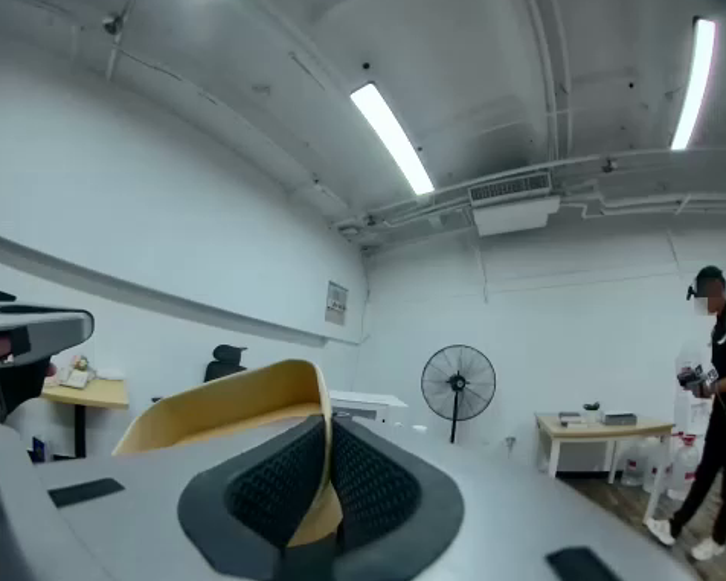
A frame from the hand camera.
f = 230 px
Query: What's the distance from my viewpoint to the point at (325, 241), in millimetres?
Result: about 3060 millimetres
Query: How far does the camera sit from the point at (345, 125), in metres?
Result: about 2.007 metres
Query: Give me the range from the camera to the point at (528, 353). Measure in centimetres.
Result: about 237.8 centimetres
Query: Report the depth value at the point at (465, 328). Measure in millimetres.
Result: about 2848 millimetres
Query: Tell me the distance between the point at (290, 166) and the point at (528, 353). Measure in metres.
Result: about 3.407 metres
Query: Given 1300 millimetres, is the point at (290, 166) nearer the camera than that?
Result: no
